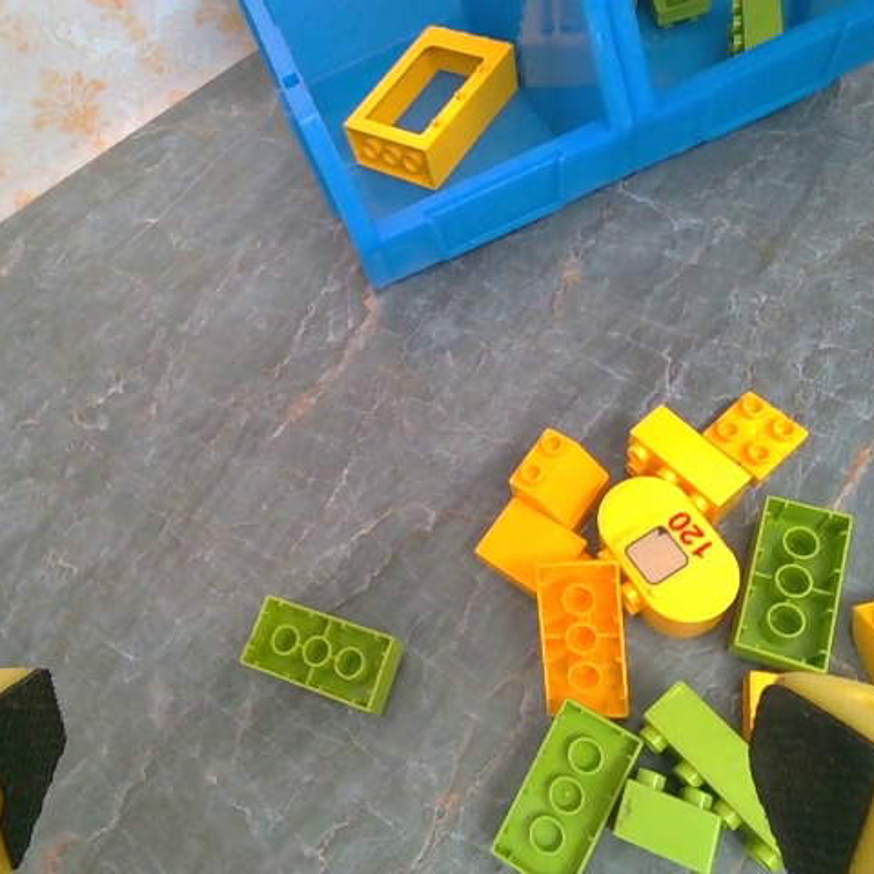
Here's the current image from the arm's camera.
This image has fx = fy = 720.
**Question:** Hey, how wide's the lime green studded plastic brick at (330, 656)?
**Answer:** Approx. 1.2 inches

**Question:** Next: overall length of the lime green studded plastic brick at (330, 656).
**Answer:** Approx. 2.6 inches

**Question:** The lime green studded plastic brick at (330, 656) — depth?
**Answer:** Approx. 12.1 inches

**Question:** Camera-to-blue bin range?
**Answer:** Approx. 13.6 inches

